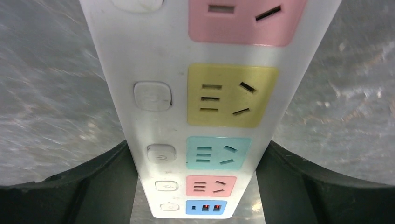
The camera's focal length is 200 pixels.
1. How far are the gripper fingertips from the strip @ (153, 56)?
9 cm
